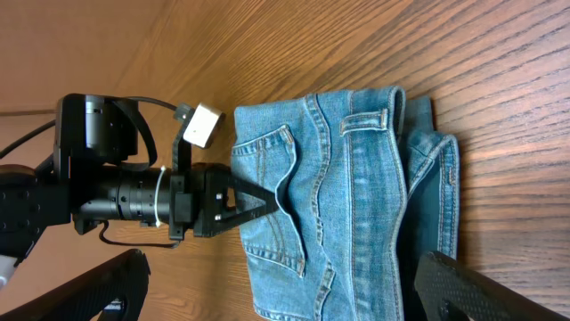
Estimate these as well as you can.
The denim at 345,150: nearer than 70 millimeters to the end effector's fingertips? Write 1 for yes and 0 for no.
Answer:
0
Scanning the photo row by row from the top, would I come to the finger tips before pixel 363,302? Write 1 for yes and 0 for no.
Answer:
1.
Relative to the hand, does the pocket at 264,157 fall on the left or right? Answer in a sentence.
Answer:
Compared with the jaws, the pocket at 264,157 is off to the left.
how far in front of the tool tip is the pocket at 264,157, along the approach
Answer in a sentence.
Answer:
Looking down the gripper's axis, the fingertips are behind the pocket at 264,157 by 7.2 inches.
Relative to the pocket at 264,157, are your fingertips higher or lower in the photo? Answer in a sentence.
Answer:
In the photo, the fingertips appear lower than the pocket at 264,157.
